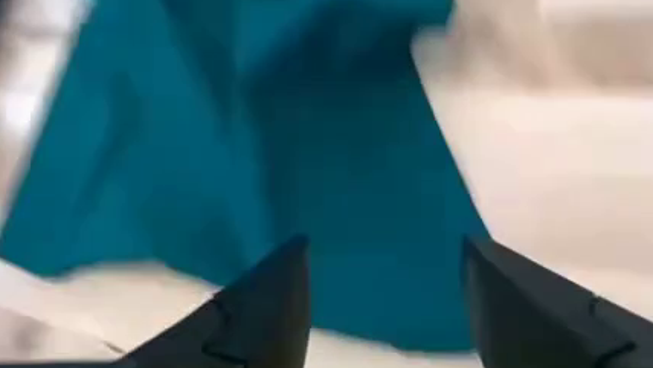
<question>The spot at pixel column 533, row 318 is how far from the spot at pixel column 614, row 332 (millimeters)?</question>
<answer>Roughly 12 mm</answer>
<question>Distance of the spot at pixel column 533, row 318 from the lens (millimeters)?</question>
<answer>Roughly 74 mm</answer>
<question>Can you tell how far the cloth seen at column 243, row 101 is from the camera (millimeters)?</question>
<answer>Roughly 342 mm</answer>
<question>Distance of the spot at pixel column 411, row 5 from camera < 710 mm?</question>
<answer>Yes</answer>
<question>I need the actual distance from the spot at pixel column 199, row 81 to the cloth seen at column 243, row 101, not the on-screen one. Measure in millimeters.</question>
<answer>Roughly 49 mm</answer>
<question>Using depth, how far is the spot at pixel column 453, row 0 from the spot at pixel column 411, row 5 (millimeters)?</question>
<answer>Roughly 27 mm</answer>
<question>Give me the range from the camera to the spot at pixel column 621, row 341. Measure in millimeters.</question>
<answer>Roughly 62 mm</answer>
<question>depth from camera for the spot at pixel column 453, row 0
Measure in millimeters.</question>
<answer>Roughly 300 mm</answer>
